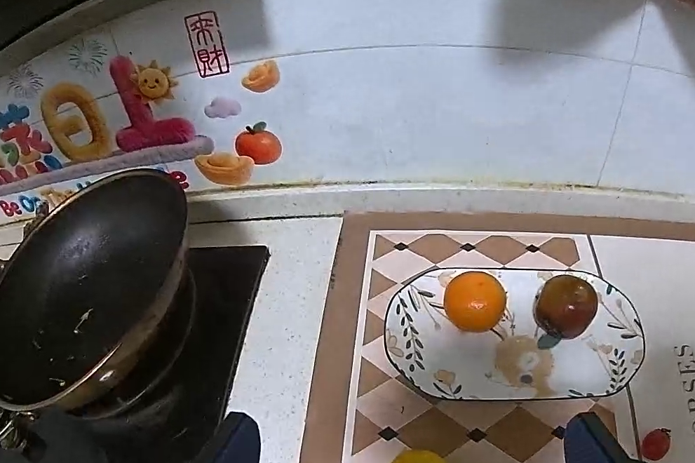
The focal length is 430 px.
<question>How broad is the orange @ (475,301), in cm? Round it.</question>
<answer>roughly 6 centimetres</answer>
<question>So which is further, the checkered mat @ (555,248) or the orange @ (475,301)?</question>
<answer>the checkered mat</answer>
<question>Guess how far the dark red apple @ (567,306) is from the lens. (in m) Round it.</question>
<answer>roughly 0.41 metres</answer>
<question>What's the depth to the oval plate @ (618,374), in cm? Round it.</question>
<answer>roughly 40 centimetres</answer>
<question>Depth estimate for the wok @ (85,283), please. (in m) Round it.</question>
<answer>roughly 0.43 metres</answer>
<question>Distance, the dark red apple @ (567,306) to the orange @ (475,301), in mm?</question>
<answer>roughly 92 millimetres</answer>
